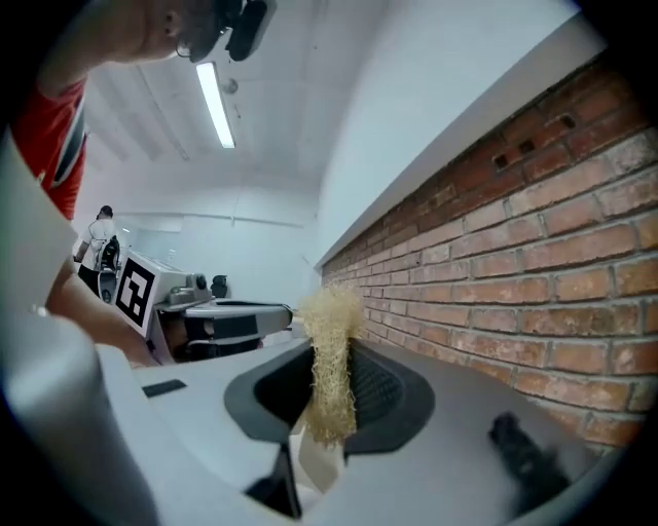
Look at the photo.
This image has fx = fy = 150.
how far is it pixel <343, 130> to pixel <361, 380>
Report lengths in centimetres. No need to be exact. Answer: 187
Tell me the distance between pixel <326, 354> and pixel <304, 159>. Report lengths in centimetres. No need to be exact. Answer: 295
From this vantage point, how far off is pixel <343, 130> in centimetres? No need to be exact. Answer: 130
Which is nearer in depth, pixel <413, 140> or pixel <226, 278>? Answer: pixel <413, 140>
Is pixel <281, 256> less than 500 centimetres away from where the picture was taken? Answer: yes
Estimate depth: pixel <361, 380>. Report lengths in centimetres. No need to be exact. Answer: 8
